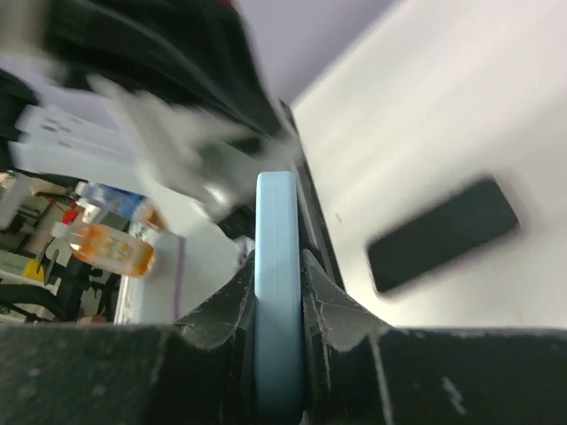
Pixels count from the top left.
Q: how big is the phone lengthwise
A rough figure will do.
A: 14 cm
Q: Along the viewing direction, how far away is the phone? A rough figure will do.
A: 34 cm
